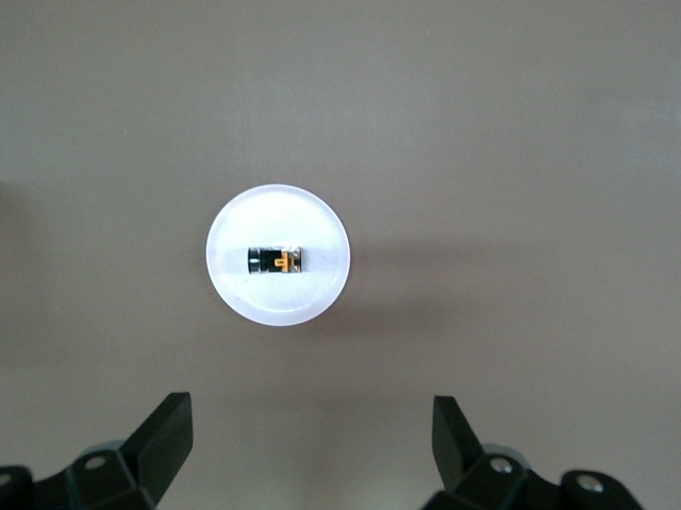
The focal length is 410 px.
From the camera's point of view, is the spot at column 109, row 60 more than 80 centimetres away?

No.

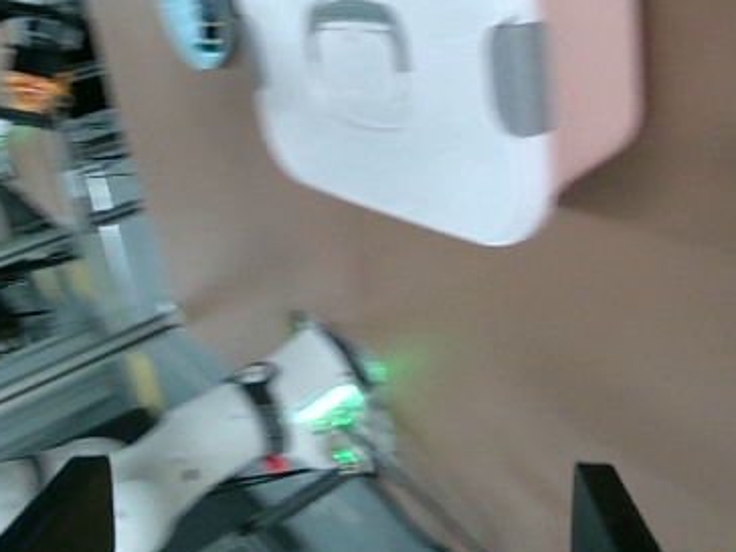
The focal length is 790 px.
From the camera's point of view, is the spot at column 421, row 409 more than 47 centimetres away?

Yes.

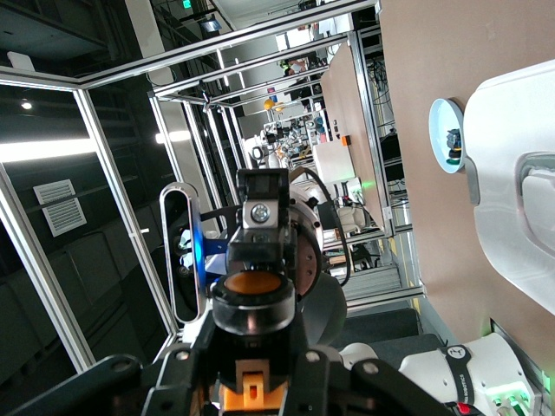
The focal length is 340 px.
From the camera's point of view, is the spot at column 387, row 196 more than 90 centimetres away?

Yes.

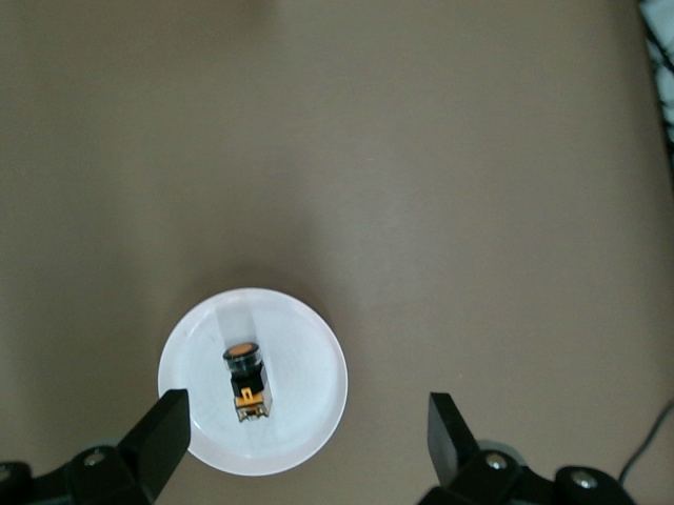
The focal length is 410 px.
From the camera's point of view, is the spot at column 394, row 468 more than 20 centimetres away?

Yes.

